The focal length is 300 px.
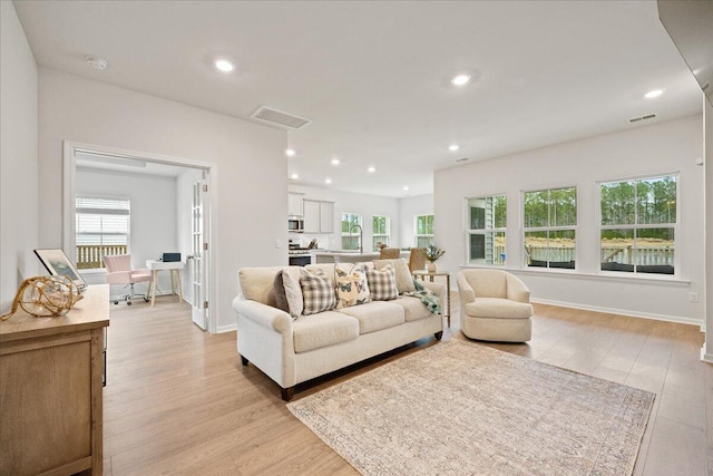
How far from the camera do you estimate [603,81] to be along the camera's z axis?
3.09 meters

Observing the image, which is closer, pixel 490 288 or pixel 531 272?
pixel 490 288

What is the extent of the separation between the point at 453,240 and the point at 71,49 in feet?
20.9

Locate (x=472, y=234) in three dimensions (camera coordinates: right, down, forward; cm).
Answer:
(250, -7, 650)

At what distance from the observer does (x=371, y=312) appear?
9.16 ft

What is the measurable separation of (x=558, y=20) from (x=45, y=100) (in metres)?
4.40

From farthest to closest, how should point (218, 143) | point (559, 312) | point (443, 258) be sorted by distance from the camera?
point (443, 258)
point (559, 312)
point (218, 143)

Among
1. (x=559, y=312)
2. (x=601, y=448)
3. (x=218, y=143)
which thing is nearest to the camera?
(x=601, y=448)

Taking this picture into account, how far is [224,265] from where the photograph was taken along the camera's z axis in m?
3.86

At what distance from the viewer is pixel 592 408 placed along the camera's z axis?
208cm

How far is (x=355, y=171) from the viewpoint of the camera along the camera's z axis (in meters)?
6.88

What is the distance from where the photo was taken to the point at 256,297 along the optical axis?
8.96 feet

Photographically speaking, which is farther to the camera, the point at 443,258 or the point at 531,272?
the point at 443,258

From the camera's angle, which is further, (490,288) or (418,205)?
(418,205)

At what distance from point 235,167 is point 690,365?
5.21 metres

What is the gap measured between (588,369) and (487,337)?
917mm

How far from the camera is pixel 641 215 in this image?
4508mm

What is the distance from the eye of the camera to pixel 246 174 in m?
4.04

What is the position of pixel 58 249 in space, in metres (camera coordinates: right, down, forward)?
(-2.64, 0.10, 2.68)

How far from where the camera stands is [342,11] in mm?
2121

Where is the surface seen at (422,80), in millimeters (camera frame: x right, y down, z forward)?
(667, -1581, 3045)

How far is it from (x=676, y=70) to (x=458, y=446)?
3.91 m

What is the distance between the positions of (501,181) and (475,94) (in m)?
3.01
